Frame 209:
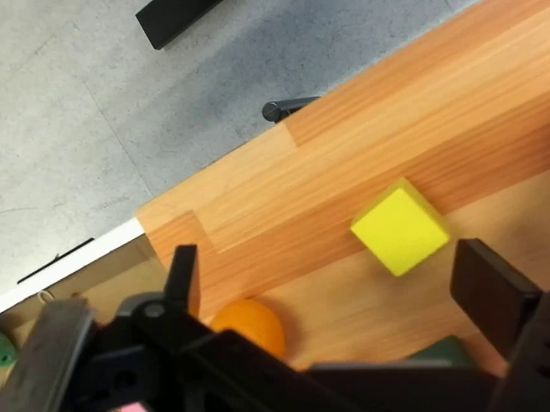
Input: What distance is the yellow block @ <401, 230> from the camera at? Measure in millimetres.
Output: 197 mm from the camera.
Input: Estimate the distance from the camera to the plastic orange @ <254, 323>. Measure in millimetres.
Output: Maybe 235 mm.
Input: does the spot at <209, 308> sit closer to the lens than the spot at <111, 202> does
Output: Yes.
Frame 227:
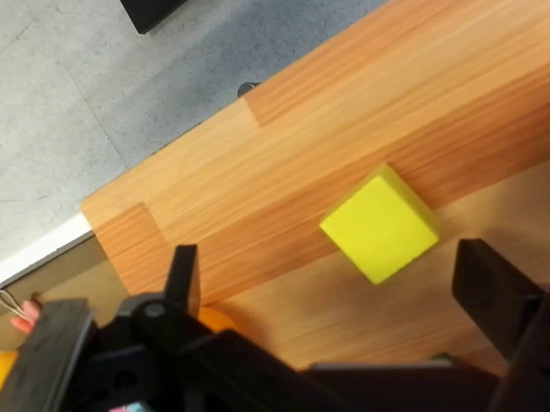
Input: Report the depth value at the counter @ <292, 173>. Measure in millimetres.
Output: Approximately 191 mm.
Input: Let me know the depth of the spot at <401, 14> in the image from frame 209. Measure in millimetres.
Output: That's 699 mm.
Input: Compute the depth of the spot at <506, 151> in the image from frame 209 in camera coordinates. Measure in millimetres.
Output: About 202 mm.
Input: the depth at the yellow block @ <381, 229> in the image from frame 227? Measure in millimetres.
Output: I'd say 159 mm.
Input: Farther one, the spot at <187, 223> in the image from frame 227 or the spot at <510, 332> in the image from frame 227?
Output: The farther one is the spot at <187, 223> in the image from frame 227.
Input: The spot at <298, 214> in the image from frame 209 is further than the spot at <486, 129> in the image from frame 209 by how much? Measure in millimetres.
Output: Around 34 mm deeper.
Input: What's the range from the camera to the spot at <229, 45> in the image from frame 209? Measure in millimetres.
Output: About 794 mm.
